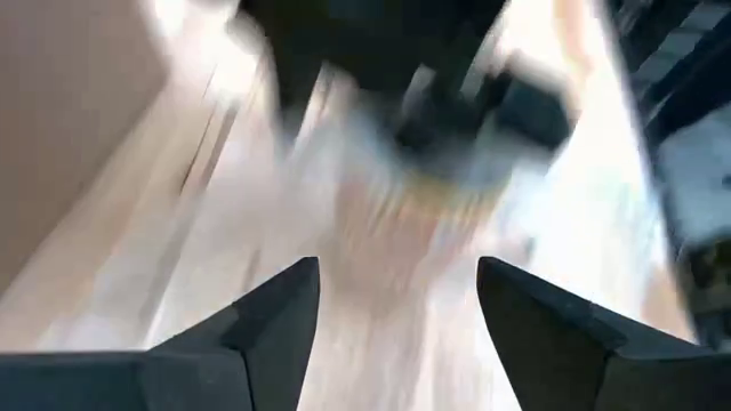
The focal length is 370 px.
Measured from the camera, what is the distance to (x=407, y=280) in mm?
255

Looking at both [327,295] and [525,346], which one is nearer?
[525,346]

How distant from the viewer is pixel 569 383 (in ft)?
0.213

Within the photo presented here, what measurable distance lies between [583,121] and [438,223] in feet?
0.629

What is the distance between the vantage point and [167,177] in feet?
0.865

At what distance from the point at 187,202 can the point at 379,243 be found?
13.7 centimetres

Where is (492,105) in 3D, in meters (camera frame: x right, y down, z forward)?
(0.055, -0.047, 0.163)

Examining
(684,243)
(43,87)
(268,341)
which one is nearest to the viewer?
(268,341)

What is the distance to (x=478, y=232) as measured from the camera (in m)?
0.279

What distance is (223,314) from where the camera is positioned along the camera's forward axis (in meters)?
0.069

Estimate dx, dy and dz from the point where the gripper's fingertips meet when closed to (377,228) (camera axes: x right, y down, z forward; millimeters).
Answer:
(-4, -6, 159)

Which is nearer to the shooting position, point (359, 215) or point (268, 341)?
point (268, 341)

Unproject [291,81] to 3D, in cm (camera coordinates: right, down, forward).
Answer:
(-4.1, -6.9, 19.8)

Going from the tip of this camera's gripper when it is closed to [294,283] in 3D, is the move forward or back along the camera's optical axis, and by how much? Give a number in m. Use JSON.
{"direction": "back", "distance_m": 0.026}

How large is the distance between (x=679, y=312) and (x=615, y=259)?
0.056 meters

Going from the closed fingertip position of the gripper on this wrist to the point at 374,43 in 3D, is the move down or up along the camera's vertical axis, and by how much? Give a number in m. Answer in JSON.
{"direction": "up", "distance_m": 0.075}

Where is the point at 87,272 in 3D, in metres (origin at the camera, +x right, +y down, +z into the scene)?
(-0.175, 0.038, 0.228)

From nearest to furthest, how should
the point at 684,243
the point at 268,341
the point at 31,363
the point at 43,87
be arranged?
the point at 31,363, the point at 268,341, the point at 43,87, the point at 684,243

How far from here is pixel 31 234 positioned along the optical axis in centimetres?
22.7

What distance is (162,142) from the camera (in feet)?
0.904

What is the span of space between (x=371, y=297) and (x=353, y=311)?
0.015m

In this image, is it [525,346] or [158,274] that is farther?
[158,274]

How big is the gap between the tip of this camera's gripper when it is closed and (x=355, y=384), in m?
0.142

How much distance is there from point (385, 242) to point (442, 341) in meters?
0.076

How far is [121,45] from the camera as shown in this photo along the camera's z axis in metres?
0.249

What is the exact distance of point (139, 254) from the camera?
238 millimetres

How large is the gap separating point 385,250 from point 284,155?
10.6 centimetres
